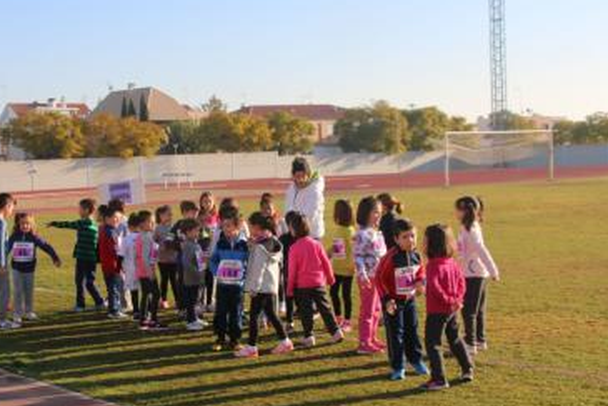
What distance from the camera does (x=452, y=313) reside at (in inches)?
316

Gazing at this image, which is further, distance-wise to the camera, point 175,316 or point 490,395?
point 175,316

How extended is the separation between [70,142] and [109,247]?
6006 cm

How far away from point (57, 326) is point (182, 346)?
88.4 inches

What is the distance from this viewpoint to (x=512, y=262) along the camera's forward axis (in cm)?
1664

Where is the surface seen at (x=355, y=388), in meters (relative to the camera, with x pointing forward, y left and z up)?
(7.95, -0.47, -1.68)

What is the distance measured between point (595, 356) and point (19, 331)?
6.73 metres

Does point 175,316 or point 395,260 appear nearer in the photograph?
point 395,260

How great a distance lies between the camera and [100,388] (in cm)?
806

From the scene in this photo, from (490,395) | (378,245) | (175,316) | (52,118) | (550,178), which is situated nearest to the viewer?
(490,395)

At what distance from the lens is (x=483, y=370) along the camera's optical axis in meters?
8.57

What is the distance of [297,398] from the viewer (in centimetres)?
764

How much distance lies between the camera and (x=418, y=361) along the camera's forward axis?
333 inches

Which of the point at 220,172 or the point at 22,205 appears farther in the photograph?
the point at 220,172

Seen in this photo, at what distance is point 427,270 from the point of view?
8060mm

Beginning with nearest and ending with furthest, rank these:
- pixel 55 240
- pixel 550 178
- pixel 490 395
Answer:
pixel 490 395
pixel 55 240
pixel 550 178

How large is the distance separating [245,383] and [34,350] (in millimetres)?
2977

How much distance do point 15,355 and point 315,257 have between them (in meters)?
3.50

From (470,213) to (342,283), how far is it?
211 cm

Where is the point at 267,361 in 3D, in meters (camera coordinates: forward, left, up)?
(9.03, 0.38, -1.64)

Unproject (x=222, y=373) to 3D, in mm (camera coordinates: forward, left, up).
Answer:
(8573, 802, -1683)

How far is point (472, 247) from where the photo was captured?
9132 millimetres

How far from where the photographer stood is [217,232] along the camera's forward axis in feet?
37.4
